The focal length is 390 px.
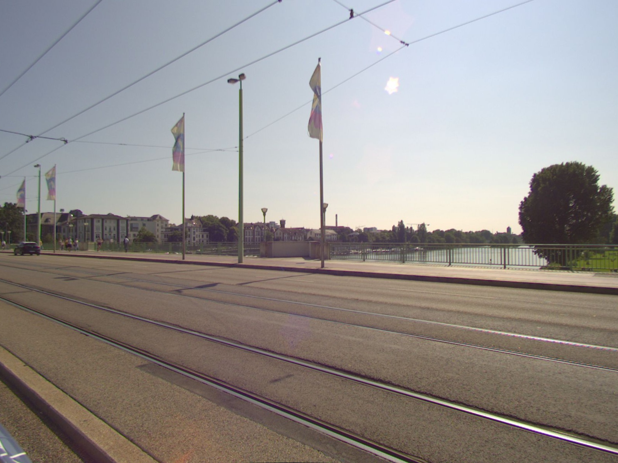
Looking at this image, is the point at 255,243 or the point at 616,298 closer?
the point at 616,298

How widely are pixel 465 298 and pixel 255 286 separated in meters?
6.08

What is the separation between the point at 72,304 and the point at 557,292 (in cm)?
1264

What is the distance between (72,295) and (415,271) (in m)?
12.5

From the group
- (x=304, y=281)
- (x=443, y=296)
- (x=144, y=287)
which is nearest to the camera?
(x=443, y=296)

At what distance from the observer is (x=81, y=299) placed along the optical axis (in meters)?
8.77

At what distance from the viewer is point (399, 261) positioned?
2094 centimetres

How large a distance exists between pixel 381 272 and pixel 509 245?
627cm

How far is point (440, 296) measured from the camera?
10.0 meters

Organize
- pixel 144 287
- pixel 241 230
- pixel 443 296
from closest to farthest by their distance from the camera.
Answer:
pixel 443 296 < pixel 144 287 < pixel 241 230

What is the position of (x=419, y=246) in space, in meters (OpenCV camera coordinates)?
(5.73, 0.76, 20.32)

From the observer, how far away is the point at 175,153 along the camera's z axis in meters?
25.4

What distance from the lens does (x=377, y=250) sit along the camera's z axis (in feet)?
71.2

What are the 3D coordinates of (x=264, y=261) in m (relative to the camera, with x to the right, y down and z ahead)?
(-2.68, 1.79, 23.29)

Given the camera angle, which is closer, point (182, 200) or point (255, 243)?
point (182, 200)

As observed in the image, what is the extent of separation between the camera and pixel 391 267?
18.3 m

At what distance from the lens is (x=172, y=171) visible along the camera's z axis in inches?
995

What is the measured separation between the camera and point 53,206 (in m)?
42.7

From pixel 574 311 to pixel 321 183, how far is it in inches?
477

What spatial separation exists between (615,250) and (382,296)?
1130 centimetres

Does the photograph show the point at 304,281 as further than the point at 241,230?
No

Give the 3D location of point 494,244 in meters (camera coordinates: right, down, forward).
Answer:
(8.47, 0.58, 18.05)

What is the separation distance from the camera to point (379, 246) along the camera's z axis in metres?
21.8
